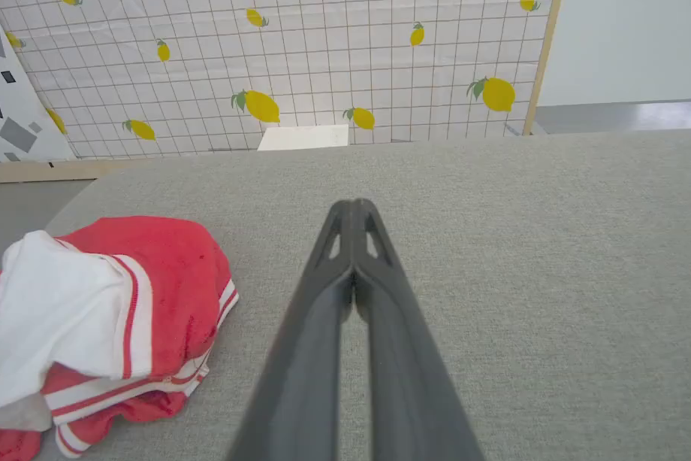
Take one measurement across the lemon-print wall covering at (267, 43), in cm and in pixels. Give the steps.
True span ≈ 124.1 cm
Edge pixels: (10, 43), (541, 43)
Span in the image = 541 − 10 = 531 px
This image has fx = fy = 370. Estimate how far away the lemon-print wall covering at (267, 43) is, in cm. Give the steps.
Distance from the camera = focal length × true span / span in the image = 370 × 124.1 / 531 = 86.5 cm
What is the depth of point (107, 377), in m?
0.164
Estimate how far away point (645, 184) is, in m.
0.332
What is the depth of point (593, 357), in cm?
20.8
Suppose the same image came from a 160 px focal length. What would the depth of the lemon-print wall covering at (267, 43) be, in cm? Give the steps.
Distance from the camera = focal length × true span / span in the image = 160 × 124.1 / 531 = 37.4 cm
